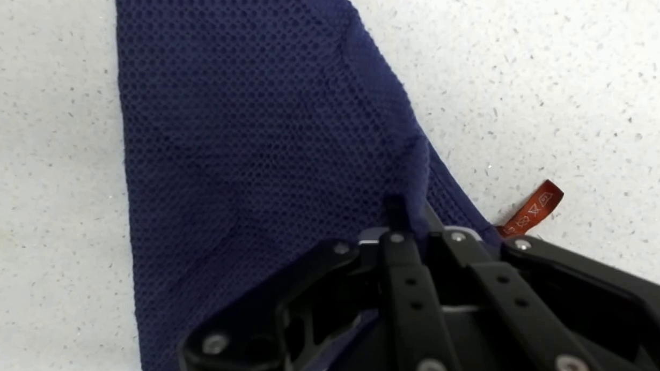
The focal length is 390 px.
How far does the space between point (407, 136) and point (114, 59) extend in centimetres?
18.2

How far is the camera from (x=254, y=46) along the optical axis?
18.9 cm

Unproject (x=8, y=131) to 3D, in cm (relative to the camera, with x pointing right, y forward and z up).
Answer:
(-20.6, 25.4, 3.5)

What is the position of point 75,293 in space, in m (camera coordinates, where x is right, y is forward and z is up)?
(-0.177, 0.277, -0.076)

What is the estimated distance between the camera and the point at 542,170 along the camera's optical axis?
21.7 cm

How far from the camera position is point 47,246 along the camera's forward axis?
10.65 inches

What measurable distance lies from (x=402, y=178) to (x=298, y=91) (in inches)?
2.54

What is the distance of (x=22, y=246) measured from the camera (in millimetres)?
273

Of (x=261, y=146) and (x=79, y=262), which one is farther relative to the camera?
(x=79, y=262)

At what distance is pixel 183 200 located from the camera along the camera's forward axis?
21.6 centimetres

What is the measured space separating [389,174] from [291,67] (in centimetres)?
6.9

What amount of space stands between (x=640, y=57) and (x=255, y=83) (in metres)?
0.194

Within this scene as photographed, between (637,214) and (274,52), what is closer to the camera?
(274,52)

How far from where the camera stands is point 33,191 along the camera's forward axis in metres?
0.262

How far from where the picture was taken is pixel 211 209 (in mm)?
216

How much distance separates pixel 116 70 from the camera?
0.234 meters

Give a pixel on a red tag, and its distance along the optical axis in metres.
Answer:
[534, 207], 0.221 metres

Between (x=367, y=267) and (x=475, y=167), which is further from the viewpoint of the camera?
(x=475, y=167)
